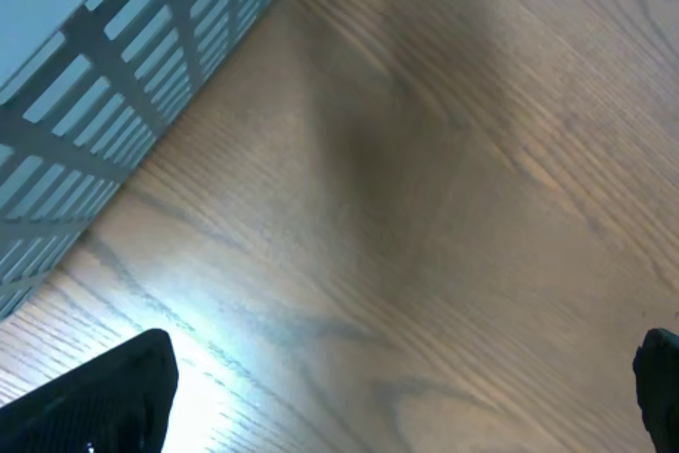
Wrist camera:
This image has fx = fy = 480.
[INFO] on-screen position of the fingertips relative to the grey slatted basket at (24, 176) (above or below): below
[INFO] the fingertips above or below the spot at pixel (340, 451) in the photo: above
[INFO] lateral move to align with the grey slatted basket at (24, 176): left by 14 centimeters
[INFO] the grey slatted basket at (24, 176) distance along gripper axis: 9 centimeters
